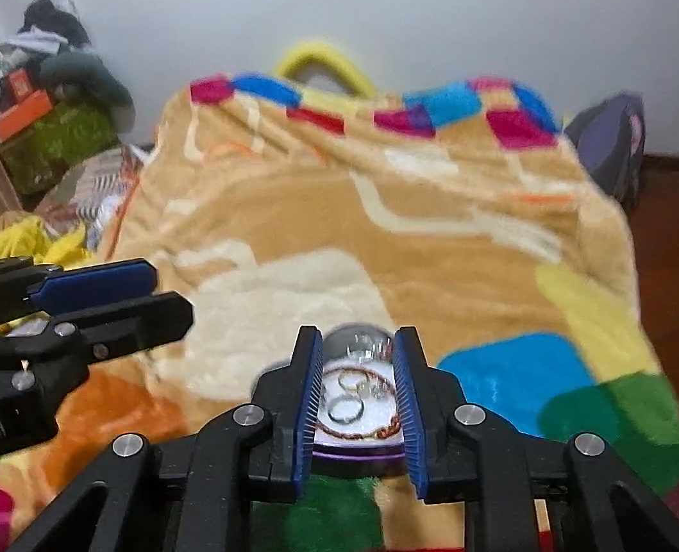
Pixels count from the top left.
- Taking 50 centimetres as the threshold, is the backpack at column 611, row 152 beyond it from the camera?
- Yes
- Taking 60 centimetres as the threshold, is the point at column 536, row 35 beyond it from the camera?
- Yes
- Taking 40 centimetres as the threshold, is the point at column 283, row 125 beyond it from the camera?
- Yes
- Taking 200 centimetres as the threshold, is the point at column 117, row 58 beyond it from the camera?
- No
- Taking 65 centimetres as the threshold, is the point at column 377, row 220 beyond it from the camera?
- No
- Taking 10 centimetres as the threshold, is the point at column 390, row 454 beyond it from the camera?
- Yes
- What's the distance from my viewpoint to the point at column 393, row 3, in cm?
- Roughly 109.0 centimetres from the viewpoint.
